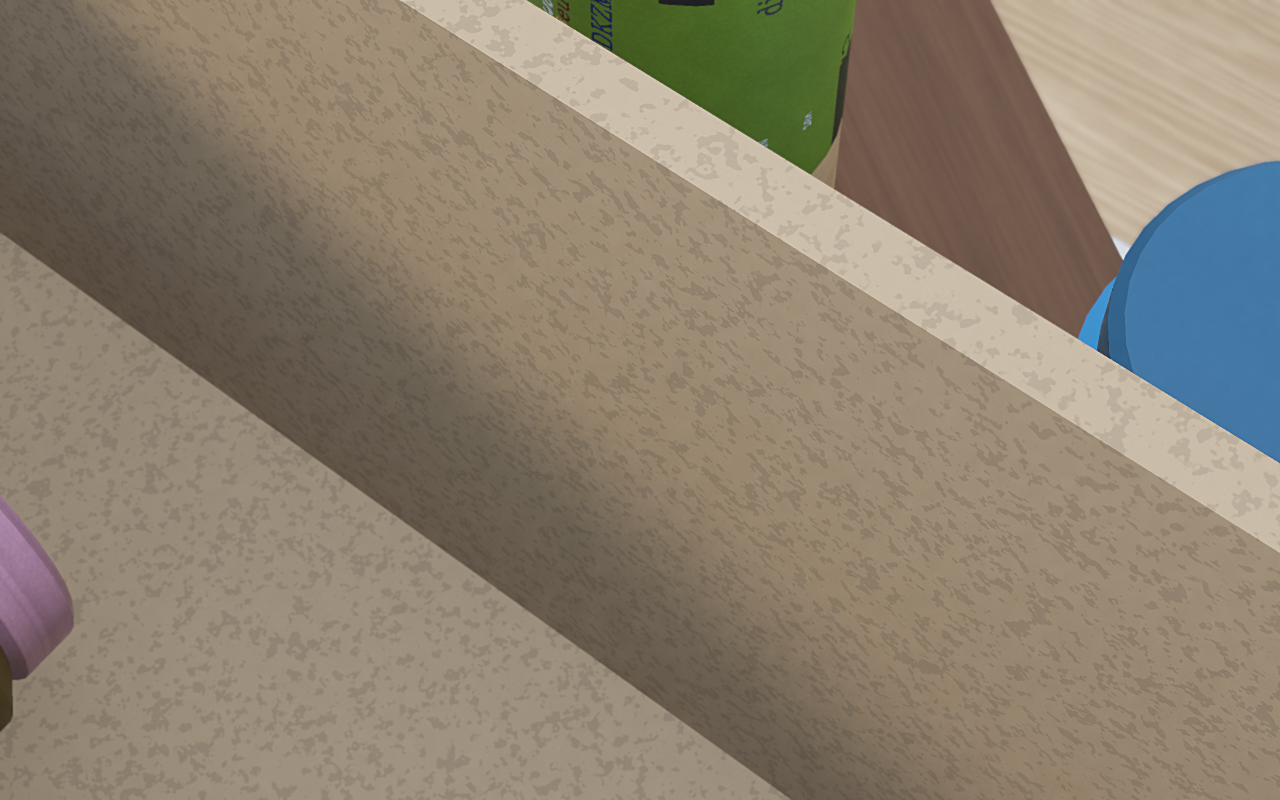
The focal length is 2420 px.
Which is the more distant of the spot at pixel column 426, row 751 and the spot at pixel column 1262, row 236? Reply in plain English.
Answer:
The spot at pixel column 426, row 751, by depth.
What distance separates the spot at pixel column 47, row 92 from the camera? Reply in plain English.
Answer:
It's about 42.0 centimetres away.
How much distance separates the camera from the spot at pixel column 280, row 123? Reply in plain English.
Answer:
Looks like 36.5 centimetres.
Tell me how far it is between the spot at pixel column 441, row 460 and the spot at pixel column 502, row 385. Reply in plain English.
Answer:
That's roughly 4.6 centimetres.
